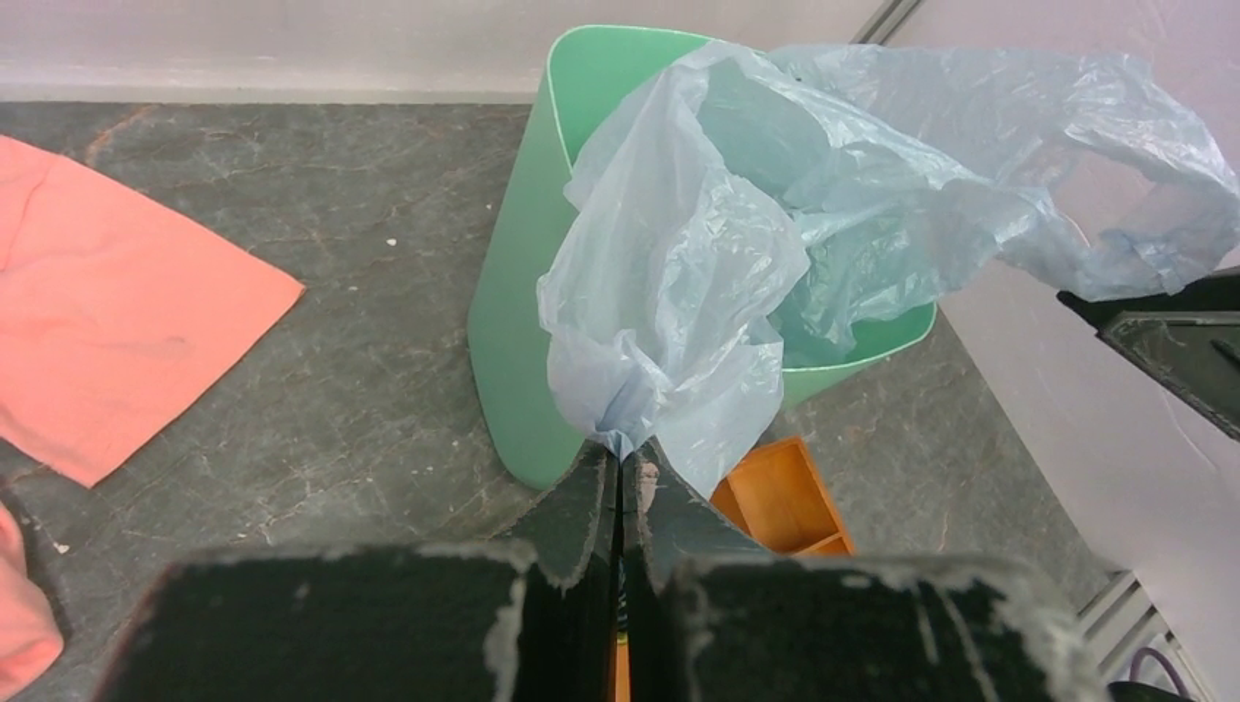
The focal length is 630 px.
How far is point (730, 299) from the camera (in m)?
0.17
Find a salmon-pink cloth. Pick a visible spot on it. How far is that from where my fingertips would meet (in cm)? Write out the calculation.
Where the fingertips would meet: at (621, 432), depth ≈ 14.9 cm
Salmon-pink cloth: at (139, 303), depth ≈ 41.3 cm
Forward = object depth − fingertip depth = 41.3 − 14.9 = 26.4 cm
Right of the fingertips ≈ -32.2 cm
Down from the fingertips ≈ -5.1 cm
Total distance = √(forward² + right² + down²) = √(26.4² + (-32.2)² + (-5.1)²) = 42.0 cm
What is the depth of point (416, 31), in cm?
56.1
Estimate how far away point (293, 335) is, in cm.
45.0
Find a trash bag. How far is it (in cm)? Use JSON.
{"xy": [807, 183], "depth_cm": 26.5}
